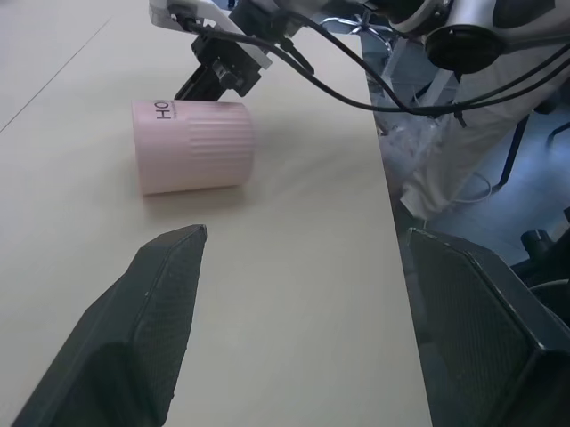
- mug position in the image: (191, 148)
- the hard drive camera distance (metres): no hard drive in this image
